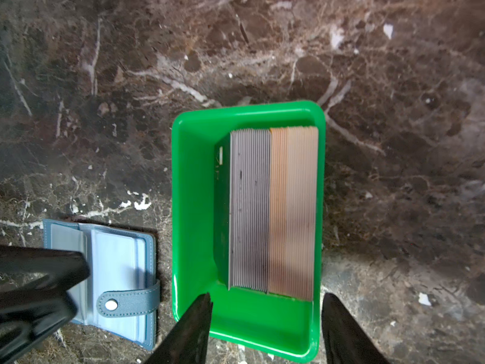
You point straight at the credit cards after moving 0.2 inches to the right and 1.1 inches up.
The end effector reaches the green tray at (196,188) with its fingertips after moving 1.8 inches to the left, 0.9 inches up and 2.7 inches forward.
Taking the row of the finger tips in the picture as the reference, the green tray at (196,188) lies above it.
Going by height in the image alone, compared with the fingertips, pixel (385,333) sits lower.
